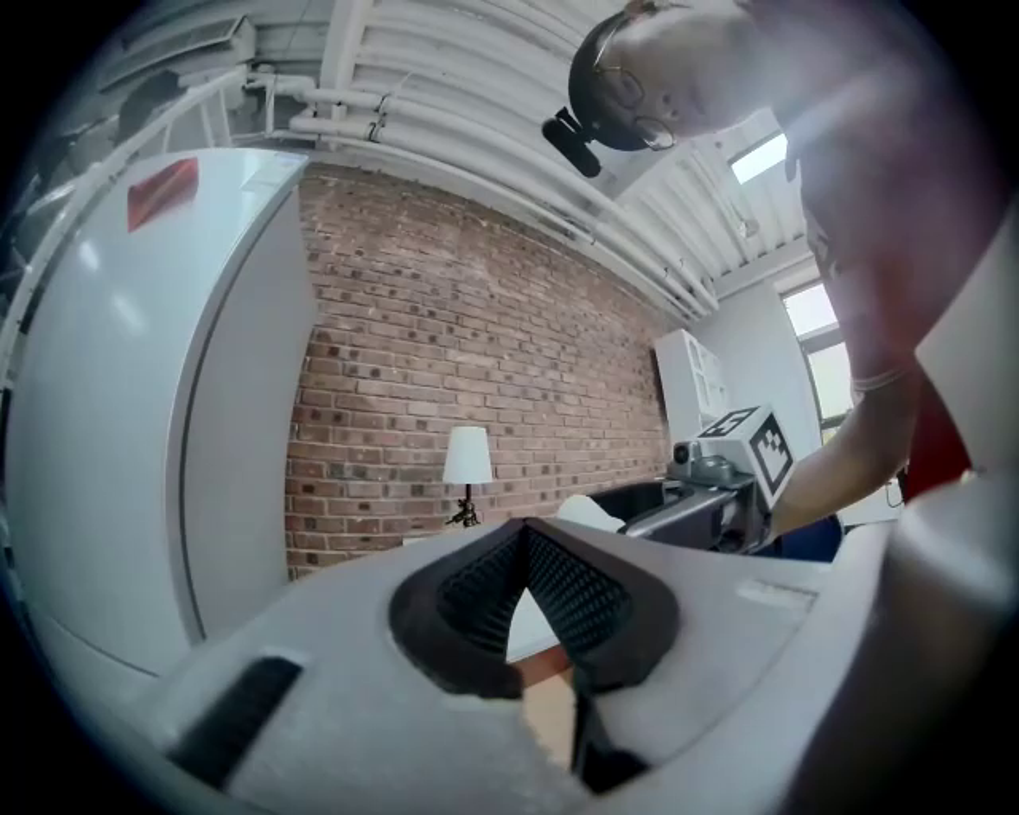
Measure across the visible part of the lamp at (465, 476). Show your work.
True span ≈ 14.6 cm
Opposite edges: (443, 476), (491, 476)
Apparent span = 491 - 443 = 48 px
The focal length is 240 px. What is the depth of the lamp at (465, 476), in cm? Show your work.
Distance from the camera = focal length × true span / apparent span = 240 × 14.6 / 48 = 73.0 cm
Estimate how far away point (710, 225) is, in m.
1.535
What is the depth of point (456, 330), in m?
0.997
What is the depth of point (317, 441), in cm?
66.1
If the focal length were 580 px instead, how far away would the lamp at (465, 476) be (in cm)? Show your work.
Distance from the camera = focal length × true span / apparent span = 580 × 14.6 / 48 = 176.4 cm
